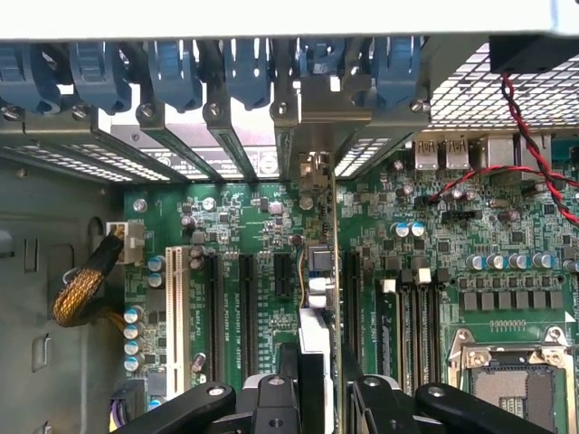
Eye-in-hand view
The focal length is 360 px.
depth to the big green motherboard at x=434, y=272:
21.3cm.
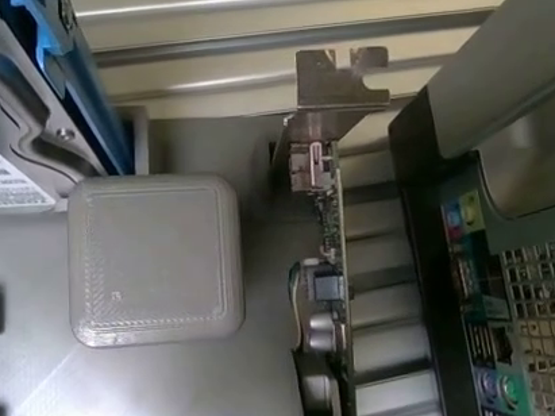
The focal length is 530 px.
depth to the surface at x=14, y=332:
21.0cm.
